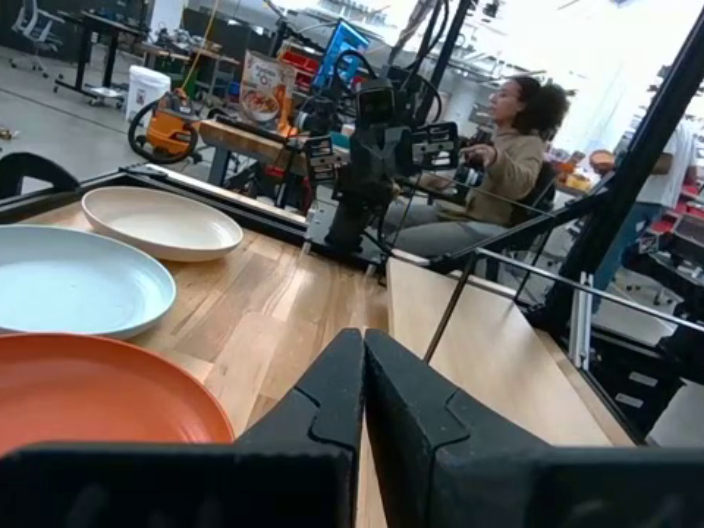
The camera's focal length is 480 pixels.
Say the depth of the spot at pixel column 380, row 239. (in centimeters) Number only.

76.4

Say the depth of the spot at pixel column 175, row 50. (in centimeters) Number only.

487.1

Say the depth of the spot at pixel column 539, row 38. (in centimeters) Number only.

448.1

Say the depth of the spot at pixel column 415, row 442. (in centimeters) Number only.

6.6

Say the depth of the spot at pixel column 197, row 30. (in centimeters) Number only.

484.1

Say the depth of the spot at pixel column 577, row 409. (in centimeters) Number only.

54.3

